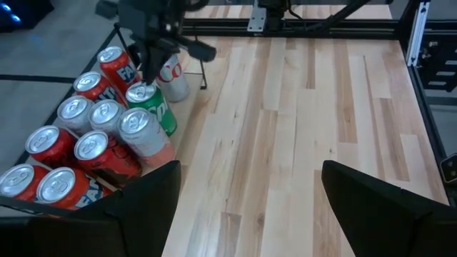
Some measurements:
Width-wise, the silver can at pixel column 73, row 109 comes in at 6.1 centimetres.
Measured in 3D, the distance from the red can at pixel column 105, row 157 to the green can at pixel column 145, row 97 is 12.1 centimetres.
